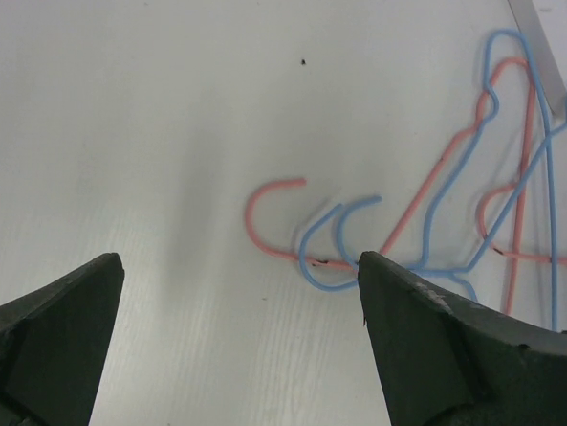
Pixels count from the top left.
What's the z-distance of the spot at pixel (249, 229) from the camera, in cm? 30.0
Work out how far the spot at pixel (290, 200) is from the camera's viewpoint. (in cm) 31.0
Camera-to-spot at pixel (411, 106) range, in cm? 33.9
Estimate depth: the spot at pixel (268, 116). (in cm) 31.1
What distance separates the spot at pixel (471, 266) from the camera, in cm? 33.8
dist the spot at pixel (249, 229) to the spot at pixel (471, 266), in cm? 17.9
